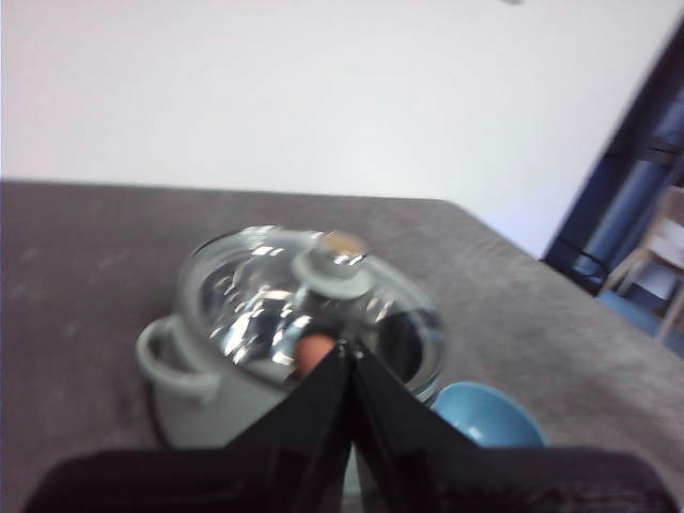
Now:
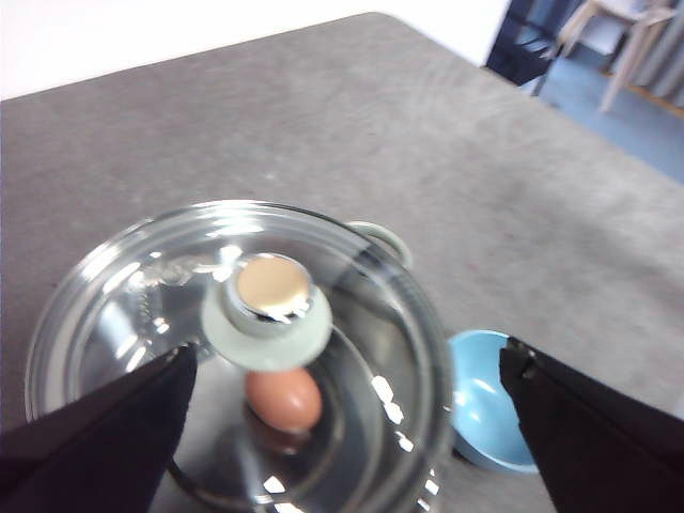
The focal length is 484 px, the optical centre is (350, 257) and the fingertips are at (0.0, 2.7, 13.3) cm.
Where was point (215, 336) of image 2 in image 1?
[301, 269]
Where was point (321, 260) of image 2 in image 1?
[376, 292]
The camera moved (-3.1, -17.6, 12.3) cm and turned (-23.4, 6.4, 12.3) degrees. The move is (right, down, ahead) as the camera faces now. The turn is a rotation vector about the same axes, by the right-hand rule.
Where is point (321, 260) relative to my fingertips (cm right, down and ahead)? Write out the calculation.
Same point in image 1: (376, 292)
Lens distortion: small
Corrected for the turn = (376, 292) rotated by (23.4, -6.4, -12.3) degrees = (306, 88)
Shift in y = 88 - 260 = -172 px
Pixels from centre = 88 - 257 = -169 px
Depth = (focal length * move down - pixels from centre * move ahead) / shift = (484 * (-17.6) - (-169) * 12.3) / (-172) = (-8518.4 - (-2078.7)) / (-172) = -6439.7 / (-172) = 37.4 cm
Right of the camera = (x - centre x) * depth / focal length = (321 - 350) * 37.4 / 484 = -2.2 cm
Down from the camera = (y - centre y) * depth / focal length = (260 - 257) * 37.4 / 484 = 0.2 cm
Offset = (right, down, depth) - fingertips = (-2.2, 0.2, 37.4) - (0.0, 2.7, 13.3) = (-2.2, -2.5, 24.1) cm
Between the fingers? no
